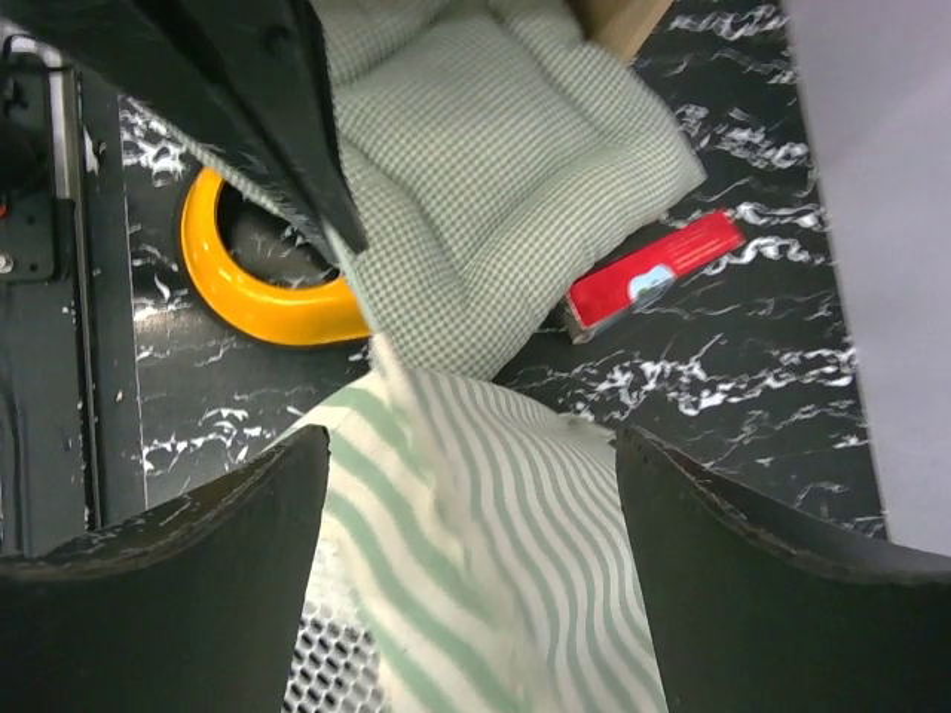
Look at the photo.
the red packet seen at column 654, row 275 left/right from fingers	16.3cm to the right
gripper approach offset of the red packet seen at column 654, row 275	32.5cm
